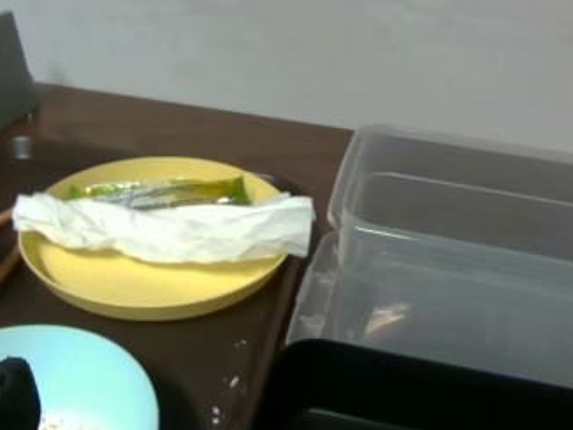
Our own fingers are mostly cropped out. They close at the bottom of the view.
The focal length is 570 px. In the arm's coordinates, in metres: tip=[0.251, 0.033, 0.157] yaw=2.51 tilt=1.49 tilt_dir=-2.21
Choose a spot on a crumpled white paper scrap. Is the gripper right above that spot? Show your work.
Crumpled white paper scrap: pixel (167, 227)
Spot straight below the gripper: below the picture
Error right in the picture ≈ -0.090 m
Error up in the picture ≈ 0.257 m
Picture right, in the arm's axes = (cos(yaw), sin(yaw)) = (cos(2.51), sin(2.51)) = (-0.807, 0.590)
Picture up, in the arm's axes = (-sin(yaw), cos(yaw)) = (-0.590, -0.807)
Move = error right × picture right + error up × picture up = -0.090 × (-0.807, 0.590) + 0.257 × (-0.590, -0.807) = (-0.079, -0.260) m
New position = tip + move = (0.251, 0.033) + (-0.079, -0.260) = (0.172, -0.227) m
Distance to move = √((-0.079)² + (-0.260)²) = 0.272 m
Lined up (within 0.02 m)? 0.272 ≥ 0.02, so no
